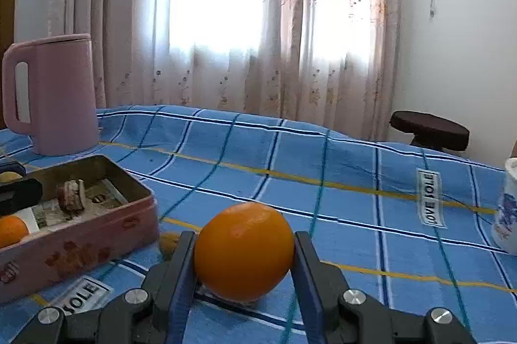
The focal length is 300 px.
Give your best guess for how wide the orange seen at (245, 245) is. Answer: 4cm.
